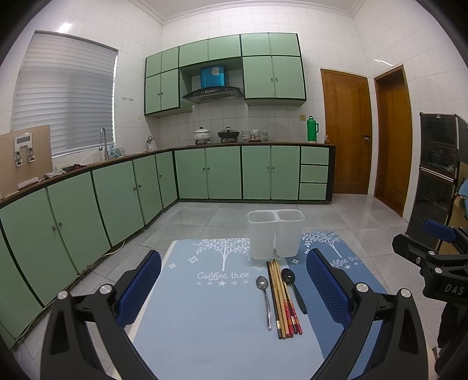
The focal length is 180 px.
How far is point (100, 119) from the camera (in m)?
1.529
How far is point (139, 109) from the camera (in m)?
2.184
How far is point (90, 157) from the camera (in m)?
1.448
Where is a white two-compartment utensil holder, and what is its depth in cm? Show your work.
Location: (275, 234)
Edges: (248, 236), (302, 233)
Apparent size = √((302 − 248)² + (236 − 233)²) = 54 px
Real size ≈ 14.6 cm
Distance from the camera = focal length × real size ÷ apparent size = 180 × 14.6 ÷ 54 = 48.7 cm
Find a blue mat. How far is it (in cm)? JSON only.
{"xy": [205, 307], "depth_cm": 33.0}
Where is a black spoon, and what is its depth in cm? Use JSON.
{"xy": [292, 288], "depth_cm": 36.8}
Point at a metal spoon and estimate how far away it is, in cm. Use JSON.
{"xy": [262, 282], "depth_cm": 38.9}
